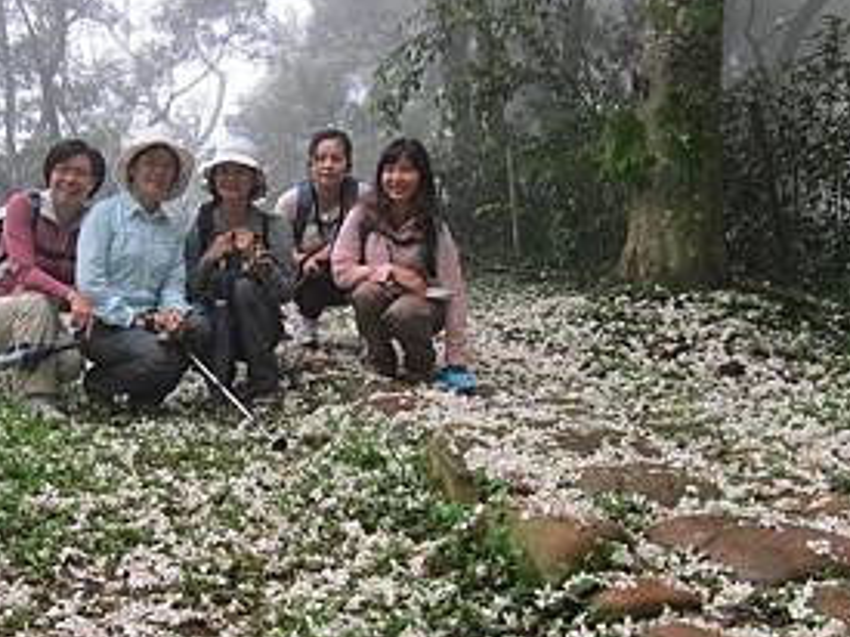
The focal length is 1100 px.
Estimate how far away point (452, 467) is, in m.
4.883
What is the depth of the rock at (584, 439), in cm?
554.7
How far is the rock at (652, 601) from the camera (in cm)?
353.7
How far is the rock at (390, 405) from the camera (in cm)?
643.6
